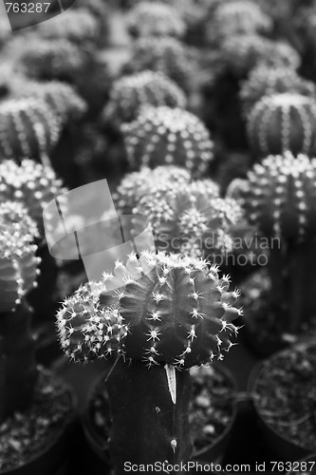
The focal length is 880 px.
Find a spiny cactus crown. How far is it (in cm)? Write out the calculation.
Position in the image: (152, 313)
Edges: (57, 322), (239, 309)
Span in the image = √((239 − 57)² + (322 − 309)²) = 182 px
Actual span ≈ 6.2 cm
Depth = focal length × actual span ÷ span in the image = 880 × 6.2 ÷ 182 = 30.0 cm
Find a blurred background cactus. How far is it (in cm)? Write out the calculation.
Position in the image: (168, 140)
Edges: (121, 130), (212, 148)
Span in the image = √((212 − 121)² + (148 − 130)²) = 93 px
Actual span ≈ 4.6 cm
Depth = focal length × actual span ÷ span in the image = 880 × 4.6 ÷ 93 = 43.5 cm
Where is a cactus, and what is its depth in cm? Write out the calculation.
Position in the image: (190, 218)
Edges: (139, 202), (230, 231)
Span in the image = √((230 − 139)² + (231 − 202)²) = 96 px
Actual span ≈ 3.9 cm
Depth = focal length × actual span ÷ span in the image = 880 × 3.9 ÷ 96 = 35.8 cm
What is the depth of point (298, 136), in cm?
46.5
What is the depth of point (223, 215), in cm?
36.2
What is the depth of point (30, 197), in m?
0.381
